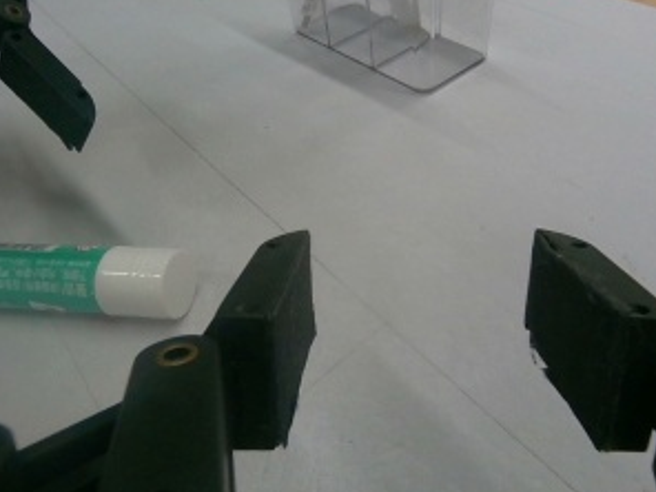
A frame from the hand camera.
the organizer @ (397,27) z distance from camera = 10 inches
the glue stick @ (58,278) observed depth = 7 inches
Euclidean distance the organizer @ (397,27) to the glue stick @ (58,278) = 8 inches
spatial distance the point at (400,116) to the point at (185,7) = 9 inches
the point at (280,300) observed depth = 3 inches
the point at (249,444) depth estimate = 3 inches
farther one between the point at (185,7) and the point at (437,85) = The point at (185,7)
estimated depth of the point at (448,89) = 10 inches
